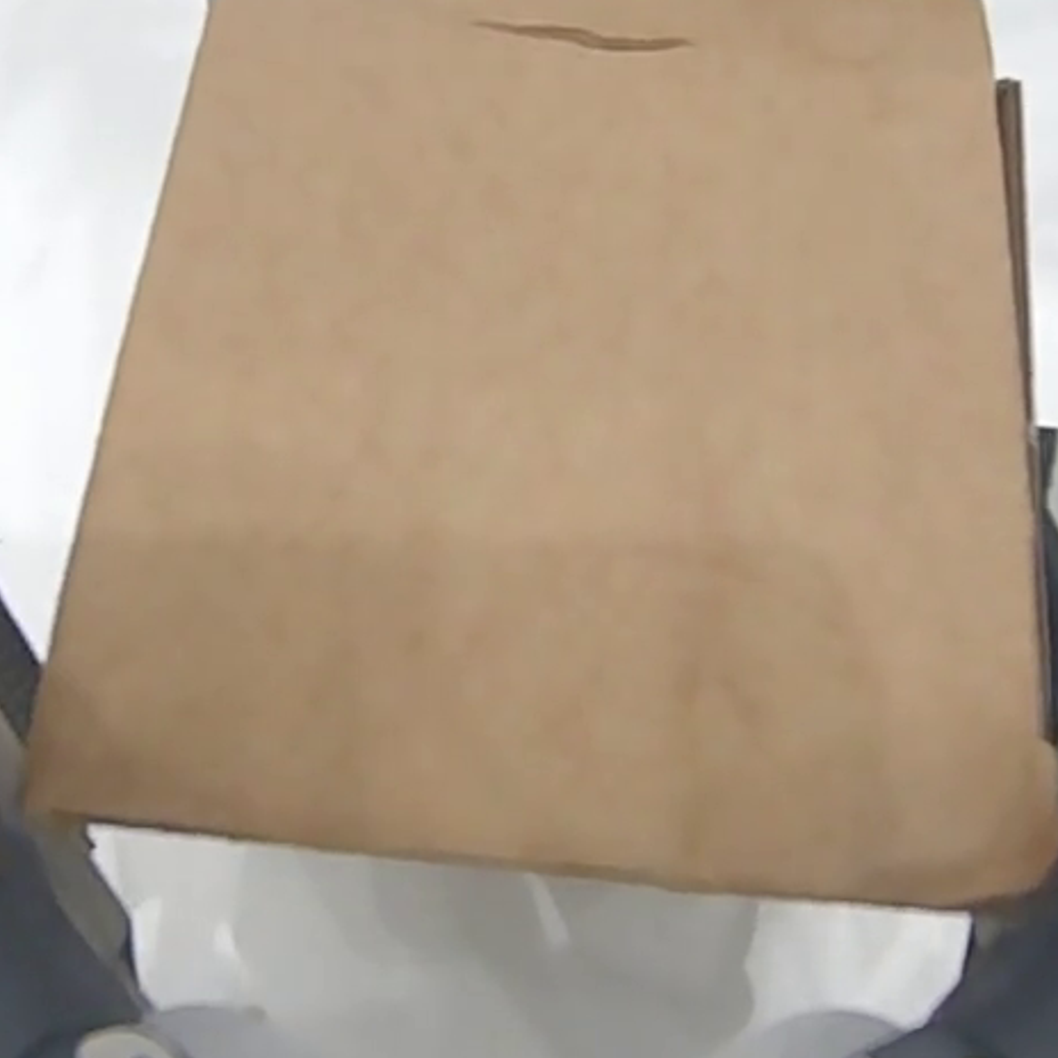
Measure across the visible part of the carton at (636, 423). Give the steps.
True size ≈ 8.4 cm
Opposite edges: (113, 391), (1028, 447)
Size in pixels = √((1028 - 113)² + (447 - 391)²) = 917 px
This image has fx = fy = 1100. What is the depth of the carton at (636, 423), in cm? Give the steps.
Distance from the camera = focal length × true size / size in pixels = 1100 × 8.4 / 917 = 10.1 cm
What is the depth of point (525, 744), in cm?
8.6
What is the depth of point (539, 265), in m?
0.106
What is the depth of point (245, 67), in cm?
11.5
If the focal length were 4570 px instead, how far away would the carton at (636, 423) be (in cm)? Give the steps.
Distance from the camera = focal length × true size / size in pixels = 4570 × 8.4 / 917 = 41.9 cm
